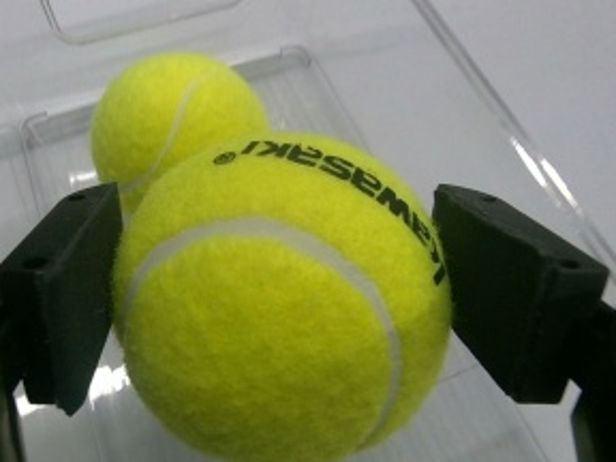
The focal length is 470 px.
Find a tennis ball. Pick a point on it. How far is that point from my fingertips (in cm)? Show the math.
Where the fingertips would meet: at (266, 236), depth ≈ 10.8 cm
Tennis ball: at (178, 103), depth ≈ 14.8 cm
Forward = object depth − fingertip depth = 14.8 − 10.8 = 4.0 cm
Right of the fingertips ≈ -2.6 cm
Down from the fingertips ≈ -4.4 cm
Distance = √(forward² + right² + down²) = √(4.0² + (-2.6)² + (-4.4)²) = 6.5 cm
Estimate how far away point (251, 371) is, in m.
0.08
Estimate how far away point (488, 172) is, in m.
0.22
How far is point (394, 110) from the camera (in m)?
0.23
